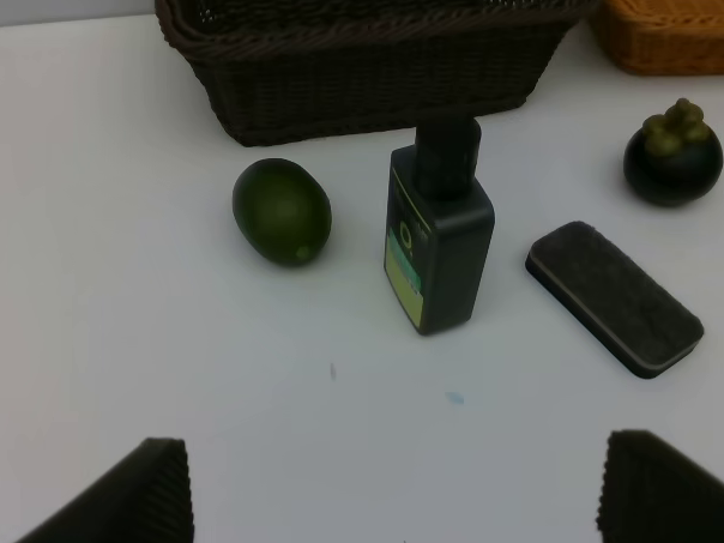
Question: From this vantage point, how far off is the spot at (589, 477)?
Answer: 107mm

Question: How much is the distance from the spot at (589, 477) to the spot at (494, 122)?
Answer: 498mm

Question: Depth check: which is nearer the camera, the spot at (721, 98) or the spot at (163, 174)?
Answer: the spot at (163, 174)

Question: In this picture, how far from the camera is the spot at (641, 58)?
Answer: 599mm

Question: Where along the depth axis is the spot at (453, 359), counting from the camera?
Answer: 439mm

Question: Q: distance between the spot at (453, 359) and the spot at (721, 98)?
Answer: 357mm

